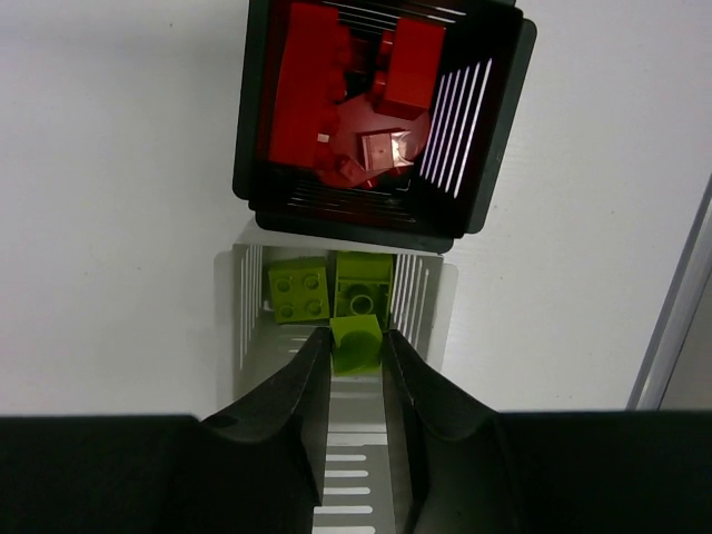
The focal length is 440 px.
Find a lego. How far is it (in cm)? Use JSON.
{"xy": [297, 280], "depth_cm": 24.5}
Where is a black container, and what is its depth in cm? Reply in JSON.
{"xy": [443, 205], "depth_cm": 18.1}
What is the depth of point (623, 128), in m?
0.250
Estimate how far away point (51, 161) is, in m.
0.230
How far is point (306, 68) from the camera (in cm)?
17.1
